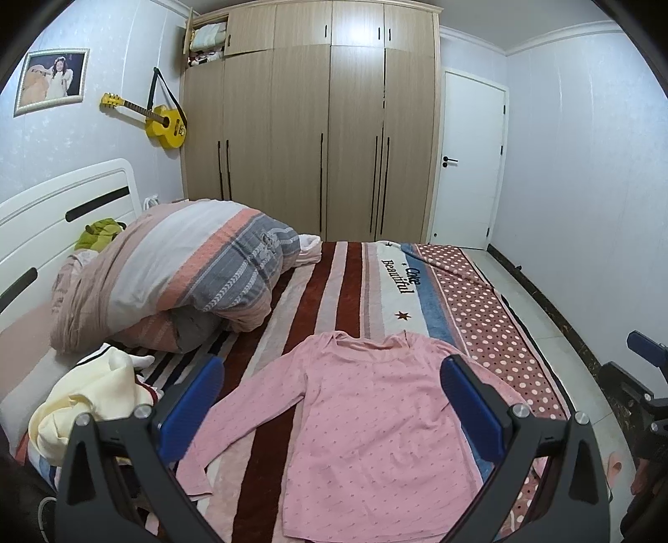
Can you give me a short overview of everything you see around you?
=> I'm in a bedroom with pale walls, facing a bed with a striped and polka-dot cover. A pink long-sleeved top is spread out in front of my two grippers, with a bunched-up striped duvet and a cream garment to the left. Behind the bed are a tall wood-grain wardrobe and a closed white door, and a yellow guitar and a framed picture hang on the left wall.
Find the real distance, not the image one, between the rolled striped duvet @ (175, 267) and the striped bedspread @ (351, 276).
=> 70.5 cm
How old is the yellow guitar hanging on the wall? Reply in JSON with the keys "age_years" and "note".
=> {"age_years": null, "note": "The guitar's age can't be told from the photo."}
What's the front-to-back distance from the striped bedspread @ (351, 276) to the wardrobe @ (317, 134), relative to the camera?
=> 68.3 cm
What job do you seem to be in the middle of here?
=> Folding clothes on a bed
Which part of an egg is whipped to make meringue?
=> The white
